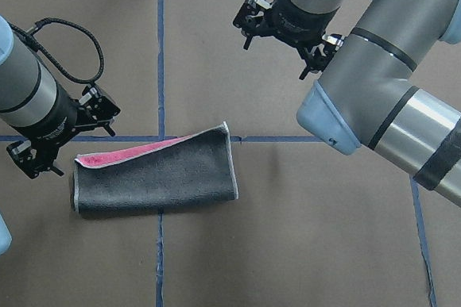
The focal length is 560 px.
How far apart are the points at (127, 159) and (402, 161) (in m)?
0.436
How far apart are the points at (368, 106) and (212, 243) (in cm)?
35.9
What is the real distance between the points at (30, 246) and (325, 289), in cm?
44.1
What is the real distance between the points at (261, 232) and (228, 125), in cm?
18.5
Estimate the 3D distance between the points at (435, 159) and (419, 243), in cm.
35.3
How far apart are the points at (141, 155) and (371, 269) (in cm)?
38.9
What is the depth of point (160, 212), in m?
0.853
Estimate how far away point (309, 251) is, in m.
0.831
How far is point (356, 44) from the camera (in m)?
0.546
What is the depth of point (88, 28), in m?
0.977
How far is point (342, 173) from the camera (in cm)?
88.2
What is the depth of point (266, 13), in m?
0.716
